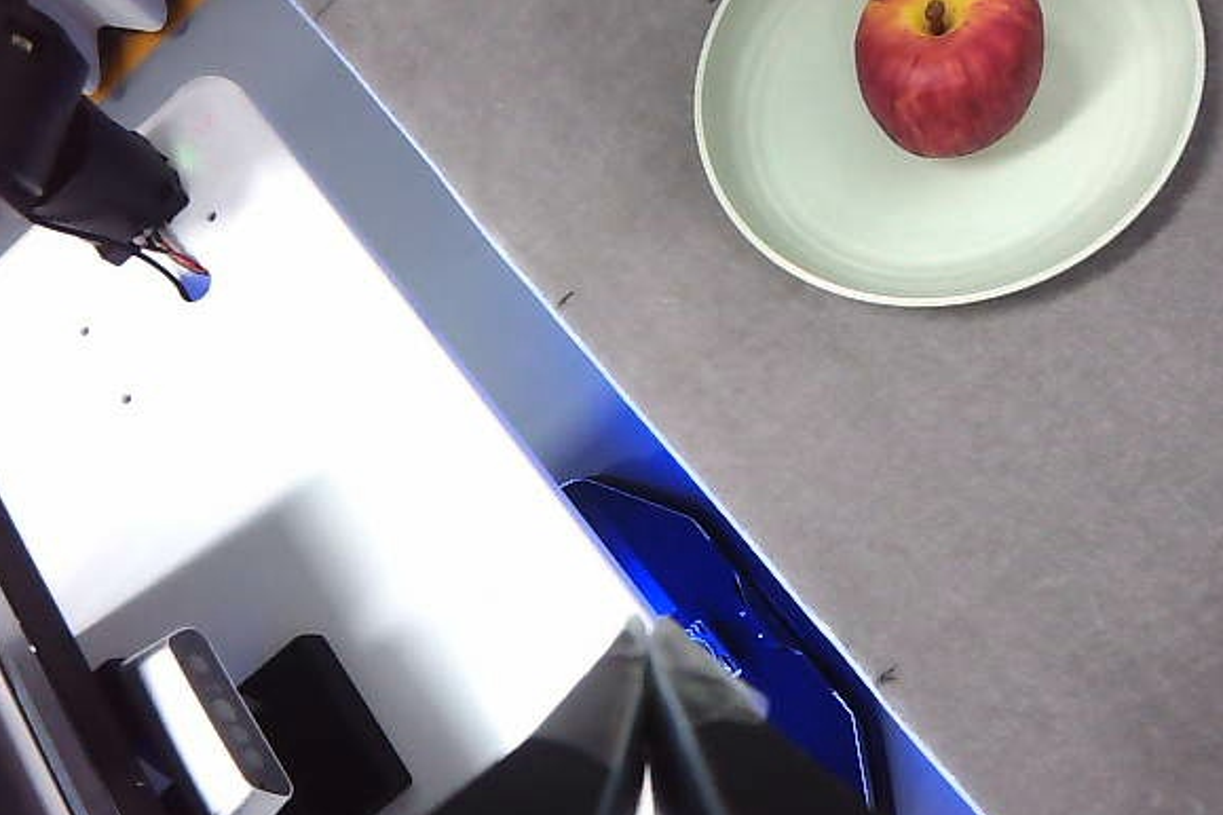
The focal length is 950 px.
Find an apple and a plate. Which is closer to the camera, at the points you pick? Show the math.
Apple: pixel (951, 41), depth: about 34.3 cm
Plate: pixel (867, 220), depth: about 41.2 cm
Comparison: 34.3 < 41.2
Answer: apple
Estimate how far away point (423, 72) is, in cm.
48.6
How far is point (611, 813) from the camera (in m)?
0.094
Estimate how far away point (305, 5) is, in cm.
51.1
